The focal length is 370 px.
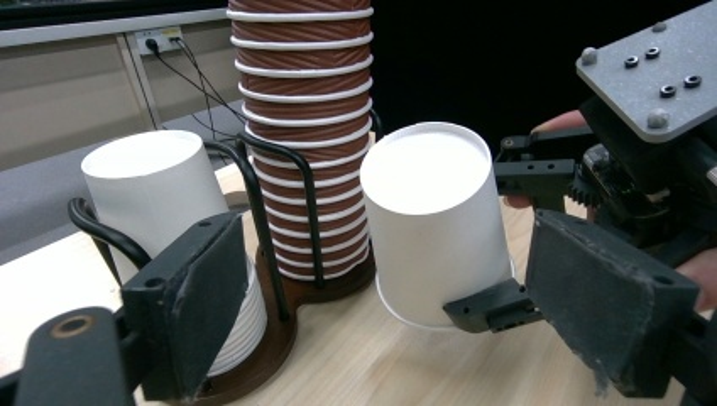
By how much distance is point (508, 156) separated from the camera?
0.215 metres

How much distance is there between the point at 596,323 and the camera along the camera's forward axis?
0.072m

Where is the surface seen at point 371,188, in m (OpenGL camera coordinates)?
(0.005, 0.006, -0.154)

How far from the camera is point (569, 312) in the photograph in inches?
3.15

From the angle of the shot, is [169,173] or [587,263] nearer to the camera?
[587,263]

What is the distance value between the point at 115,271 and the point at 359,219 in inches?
6.16

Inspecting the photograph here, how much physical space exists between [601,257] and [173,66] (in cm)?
165.2

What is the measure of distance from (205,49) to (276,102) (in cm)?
152.3

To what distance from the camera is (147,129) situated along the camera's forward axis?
145.9 centimetres

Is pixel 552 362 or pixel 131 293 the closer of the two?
pixel 131 293

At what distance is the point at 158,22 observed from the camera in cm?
132.9

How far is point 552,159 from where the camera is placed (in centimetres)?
20.4

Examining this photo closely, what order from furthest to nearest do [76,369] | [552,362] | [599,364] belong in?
1. [552,362]
2. [599,364]
3. [76,369]

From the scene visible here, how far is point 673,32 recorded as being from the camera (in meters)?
0.135

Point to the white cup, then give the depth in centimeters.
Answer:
(435, 225), 14.7 centimeters

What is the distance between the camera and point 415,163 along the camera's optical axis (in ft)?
0.529

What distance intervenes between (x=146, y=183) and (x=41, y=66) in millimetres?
1421

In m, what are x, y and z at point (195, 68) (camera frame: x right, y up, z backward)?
(-0.665, 0.551, -1.488)
